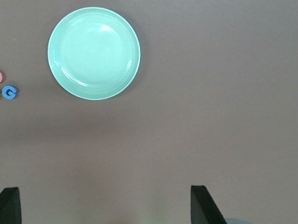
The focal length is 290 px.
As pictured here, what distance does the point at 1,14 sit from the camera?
586 mm

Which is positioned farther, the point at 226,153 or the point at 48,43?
the point at 226,153

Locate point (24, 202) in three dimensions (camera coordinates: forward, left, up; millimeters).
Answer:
(714, 310, -226)

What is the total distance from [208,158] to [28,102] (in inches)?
17.31

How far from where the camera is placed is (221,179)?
0.724 meters

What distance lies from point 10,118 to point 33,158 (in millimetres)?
112

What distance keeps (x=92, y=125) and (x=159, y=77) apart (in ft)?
0.623

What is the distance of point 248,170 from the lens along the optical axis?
721mm

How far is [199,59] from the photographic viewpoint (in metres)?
0.640

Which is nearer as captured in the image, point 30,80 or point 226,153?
point 30,80

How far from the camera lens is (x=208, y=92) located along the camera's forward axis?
2.171 ft

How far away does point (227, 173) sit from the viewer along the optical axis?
0.721m

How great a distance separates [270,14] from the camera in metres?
0.622

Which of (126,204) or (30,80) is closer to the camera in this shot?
(30,80)

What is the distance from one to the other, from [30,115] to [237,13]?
0.515 meters

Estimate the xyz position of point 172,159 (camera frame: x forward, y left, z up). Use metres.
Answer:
(0.702, -0.054, -0.111)

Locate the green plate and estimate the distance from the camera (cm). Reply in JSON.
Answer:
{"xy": [94, 53], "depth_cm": 61.9}

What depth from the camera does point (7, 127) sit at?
0.657 metres
